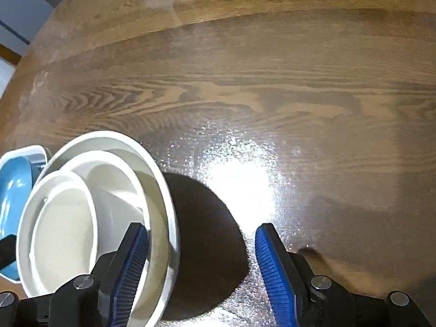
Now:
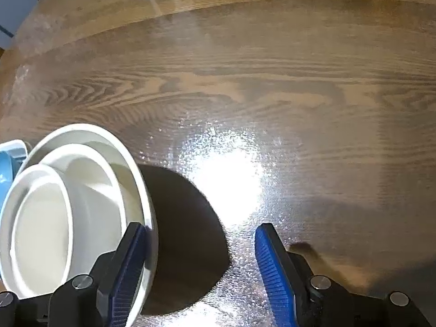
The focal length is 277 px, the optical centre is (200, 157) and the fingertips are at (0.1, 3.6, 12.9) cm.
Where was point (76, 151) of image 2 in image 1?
[99, 158]
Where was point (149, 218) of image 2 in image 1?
[173, 225]
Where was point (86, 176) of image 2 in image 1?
[110, 183]
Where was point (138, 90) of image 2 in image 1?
[159, 98]
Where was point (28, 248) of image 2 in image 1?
[48, 252]
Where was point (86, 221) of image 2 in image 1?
[110, 227]
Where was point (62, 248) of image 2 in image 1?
[84, 253]
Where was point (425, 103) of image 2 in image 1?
out of view
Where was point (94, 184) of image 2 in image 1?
[117, 191]
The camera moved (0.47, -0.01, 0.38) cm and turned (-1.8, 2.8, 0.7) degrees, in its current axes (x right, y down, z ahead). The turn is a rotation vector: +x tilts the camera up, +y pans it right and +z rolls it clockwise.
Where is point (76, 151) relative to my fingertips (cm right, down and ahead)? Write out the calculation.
In image 1: (99, 158)
Lens distortion: too large to triangulate
Depth by eye ≈ 15.2 cm
Right of the camera ≈ -7.3 cm
Down from the camera ≈ -0.3 cm
From the fingertips = (right, down, depth) - fingertips = (-7.3, -0.3, 15.2) - (0.1, 3.6, 12.9) = (-7.4, -3.9, 2.3) cm
If I closed now, would that point be between the fingertips? no
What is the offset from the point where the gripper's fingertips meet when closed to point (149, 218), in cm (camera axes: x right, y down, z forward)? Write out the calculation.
In image 1: (173, 225)
Lens distortion: too large to triangulate
Depth by eye ≈ 12.5 cm
Right of the camera ≈ -2.4 cm
Down from the camera ≈ 2.9 cm
From the fingertips = (right, down, depth) - fingertips = (-2.4, 2.9, 12.5) - (0.1, 3.6, 12.9) = (-2.5, -0.7, -0.4) cm
If I closed now, would that point be between the fingertips? maybe
